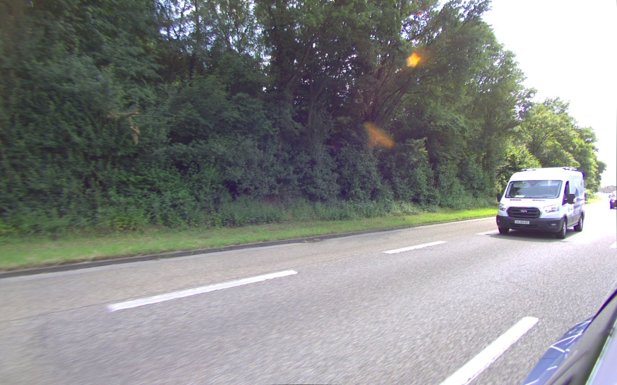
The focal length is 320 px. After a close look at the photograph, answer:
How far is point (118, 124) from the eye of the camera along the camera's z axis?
977 cm

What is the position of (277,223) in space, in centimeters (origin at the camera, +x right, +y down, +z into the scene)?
(-106, 130, 1263)

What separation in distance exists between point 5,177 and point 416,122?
2401 centimetres

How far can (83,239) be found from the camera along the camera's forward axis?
27.0 feet

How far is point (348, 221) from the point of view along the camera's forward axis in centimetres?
1415

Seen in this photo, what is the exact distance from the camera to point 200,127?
12.3 m

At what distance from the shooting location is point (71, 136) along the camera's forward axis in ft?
28.1

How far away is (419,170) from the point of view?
2183 centimetres

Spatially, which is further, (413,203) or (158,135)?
(413,203)

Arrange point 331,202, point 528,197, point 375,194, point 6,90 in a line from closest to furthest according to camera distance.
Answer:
point 6,90 → point 528,197 → point 331,202 → point 375,194

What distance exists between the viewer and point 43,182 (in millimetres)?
8631

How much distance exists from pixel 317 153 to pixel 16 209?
11.6 m

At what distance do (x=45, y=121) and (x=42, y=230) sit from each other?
279 cm

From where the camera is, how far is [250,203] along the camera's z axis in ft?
42.6

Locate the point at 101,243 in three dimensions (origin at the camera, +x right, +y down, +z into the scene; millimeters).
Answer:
(-5069, 1310, 7971)

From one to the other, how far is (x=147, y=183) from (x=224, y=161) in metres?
2.94

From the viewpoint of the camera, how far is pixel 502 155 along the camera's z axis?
110ft

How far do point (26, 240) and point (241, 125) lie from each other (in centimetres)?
835

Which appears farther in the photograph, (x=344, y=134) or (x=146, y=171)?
(x=344, y=134)

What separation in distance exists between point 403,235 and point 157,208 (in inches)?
320

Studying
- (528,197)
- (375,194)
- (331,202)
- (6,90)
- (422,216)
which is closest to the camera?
(6,90)

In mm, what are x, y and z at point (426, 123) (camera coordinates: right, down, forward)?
(10242, -5339, 26833)

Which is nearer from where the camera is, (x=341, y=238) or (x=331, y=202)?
(x=341, y=238)
